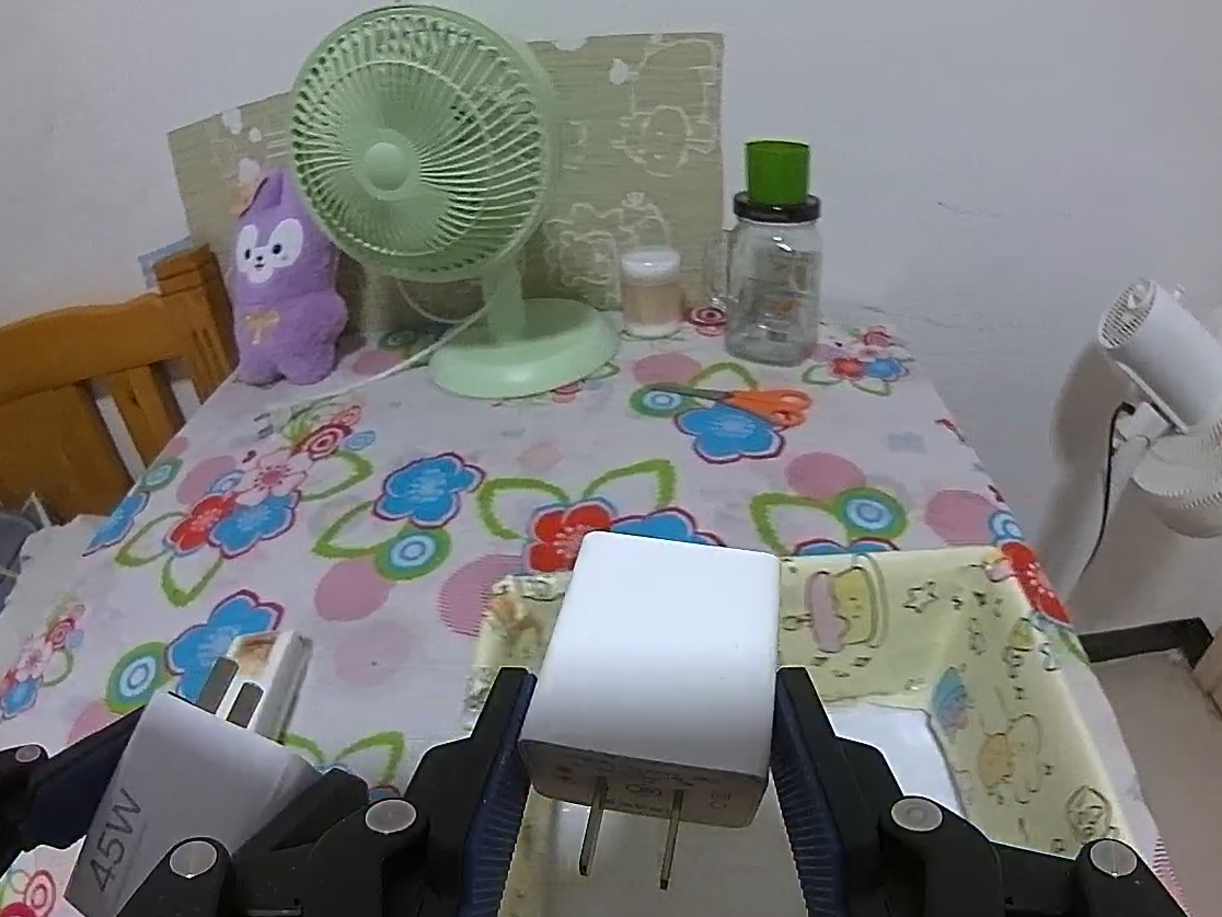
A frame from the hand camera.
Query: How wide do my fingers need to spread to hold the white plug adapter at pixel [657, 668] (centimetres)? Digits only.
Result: 3.7
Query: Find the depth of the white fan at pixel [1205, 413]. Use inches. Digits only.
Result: 20.2
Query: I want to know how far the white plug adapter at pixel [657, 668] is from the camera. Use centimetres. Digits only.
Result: 10.6
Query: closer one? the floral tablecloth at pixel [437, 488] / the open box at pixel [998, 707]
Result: open box
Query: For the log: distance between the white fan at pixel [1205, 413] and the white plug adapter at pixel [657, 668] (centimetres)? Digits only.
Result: 70.8
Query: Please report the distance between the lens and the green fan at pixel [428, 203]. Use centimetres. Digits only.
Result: 40.1
